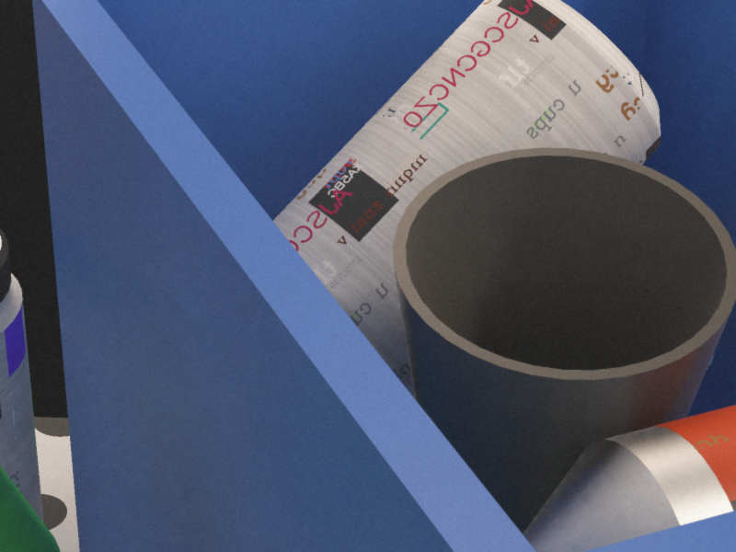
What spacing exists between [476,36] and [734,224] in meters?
0.118

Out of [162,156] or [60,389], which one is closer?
[162,156]

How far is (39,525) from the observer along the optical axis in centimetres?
58.2

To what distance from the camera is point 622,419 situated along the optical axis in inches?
21.00

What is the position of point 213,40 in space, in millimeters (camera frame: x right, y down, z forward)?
(-43, -66, 665)

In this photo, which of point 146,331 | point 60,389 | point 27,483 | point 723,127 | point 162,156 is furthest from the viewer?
point 60,389

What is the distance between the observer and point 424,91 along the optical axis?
0.619 m

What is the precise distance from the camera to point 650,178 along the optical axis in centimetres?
57.1

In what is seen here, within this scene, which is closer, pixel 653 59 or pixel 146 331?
pixel 146 331

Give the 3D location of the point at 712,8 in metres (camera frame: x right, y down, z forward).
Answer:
(0.099, -0.077, 0.681)

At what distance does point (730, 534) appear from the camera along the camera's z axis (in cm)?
43.4

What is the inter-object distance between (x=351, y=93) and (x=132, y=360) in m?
0.113

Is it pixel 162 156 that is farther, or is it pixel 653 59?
pixel 653 59

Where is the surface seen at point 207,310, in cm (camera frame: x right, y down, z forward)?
(-3.7, 0.8, 55.1)

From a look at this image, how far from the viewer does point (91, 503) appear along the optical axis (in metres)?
0.717

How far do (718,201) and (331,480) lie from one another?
0.814 ft

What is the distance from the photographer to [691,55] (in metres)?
0.698

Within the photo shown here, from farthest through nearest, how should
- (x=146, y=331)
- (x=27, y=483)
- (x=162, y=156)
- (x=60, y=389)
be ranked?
(x=60, y=389)
(x=27, y=483)
(x=146, y=331)
(x=162, y=156)

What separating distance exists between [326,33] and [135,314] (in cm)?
11.2

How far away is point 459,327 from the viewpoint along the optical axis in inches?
23.31

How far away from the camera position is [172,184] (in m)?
0.557

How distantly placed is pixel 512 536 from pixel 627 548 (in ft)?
0.069

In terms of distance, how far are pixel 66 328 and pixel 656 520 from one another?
0.253 m
